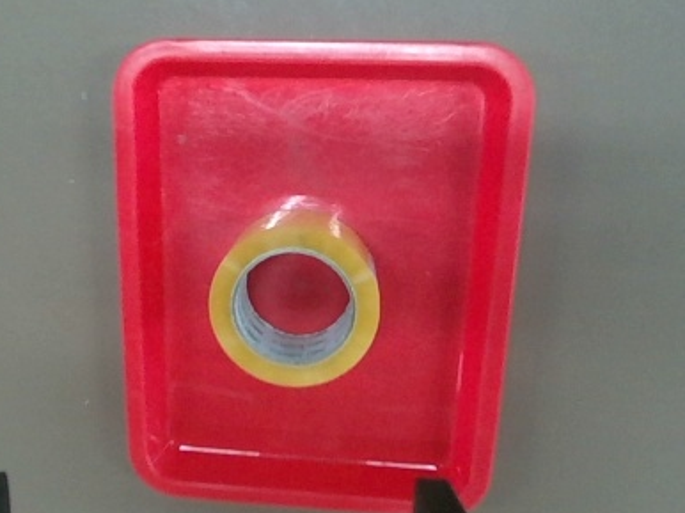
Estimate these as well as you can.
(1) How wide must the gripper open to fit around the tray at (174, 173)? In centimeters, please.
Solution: 26.6 cm
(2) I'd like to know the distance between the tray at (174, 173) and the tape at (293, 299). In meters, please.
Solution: 0.124 m
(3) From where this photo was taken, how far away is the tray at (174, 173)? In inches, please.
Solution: 19.0 in
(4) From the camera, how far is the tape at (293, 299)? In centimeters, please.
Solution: 49.9 cm
